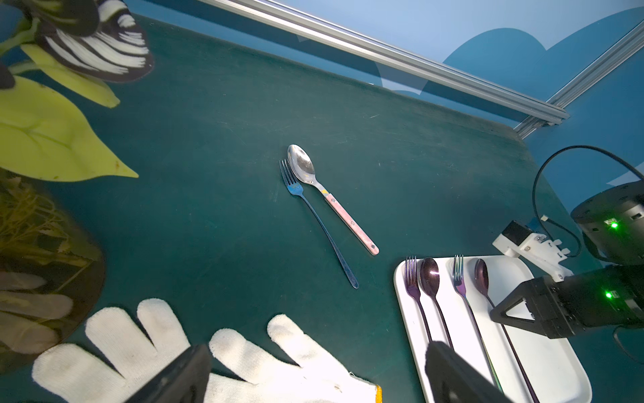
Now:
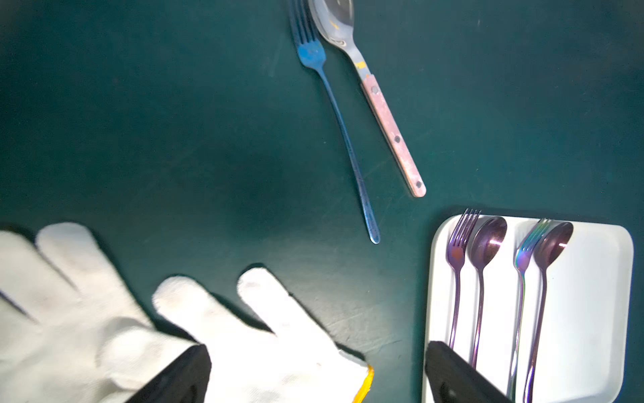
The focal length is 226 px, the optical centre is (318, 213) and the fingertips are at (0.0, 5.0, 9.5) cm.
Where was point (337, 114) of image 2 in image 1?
[315, 214]
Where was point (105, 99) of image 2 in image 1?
[182, 223]
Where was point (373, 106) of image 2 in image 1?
[334, 208]
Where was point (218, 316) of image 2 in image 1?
[257, 353]
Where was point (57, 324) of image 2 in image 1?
[137, 376]
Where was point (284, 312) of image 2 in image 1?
[303, 346]
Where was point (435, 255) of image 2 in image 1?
[398, 291]
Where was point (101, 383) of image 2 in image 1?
out of view
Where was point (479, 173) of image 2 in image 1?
[407, 235]
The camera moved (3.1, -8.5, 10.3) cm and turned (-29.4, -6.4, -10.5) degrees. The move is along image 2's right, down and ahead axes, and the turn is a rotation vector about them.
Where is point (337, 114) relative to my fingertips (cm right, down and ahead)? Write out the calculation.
Same point in image 1: (315, 214)
Lens distortion: small, but non-square pixels can throw off triangulation
Estimated depth ≈ 20.8 cm
Right of the camera ≈ 1.8 cm
Down from the camera ≈ -8.6 cm
From the fingertips = (right, down, depth) − fingertips = (1.8, -8.6, 20.8) − (0.0, 5.0, 9.5) = (1.8, -13.6, 11.3) cm
Would the fingertips close on that exact spot? no
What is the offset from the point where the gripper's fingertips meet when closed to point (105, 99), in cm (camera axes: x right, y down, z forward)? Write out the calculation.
Same point in image 1: (182, 223)
Lens distortion: small
Corrected for the turn = (182, 223) rotated by (29.4, 6.4, 10.5) degrees = (210, 76)
Disparity in x = 210 − 105 = 105 px
Pixels from centre = 210 − 318 = -108 px
Depth = (focal length × move right − pixels from centre × move ahead) / disparity = (226 × 3.1 − (-108) × 10.3) / 105 = (700.6 − (-1112.4)) / 105 = 1813 / 105 = 17.3 cm
Right of the camera ≈ -16.4 cm
Down from the camera ≈ -8.2 cm
From the fingertips = (right, down, depth) − fingertips = (-16.4, -8.2, 17.3) − (0.0, 5.0, 9.5) = (-16.4, -13.2, 7.8) cm
Would the fingertips close on that exact spot? no
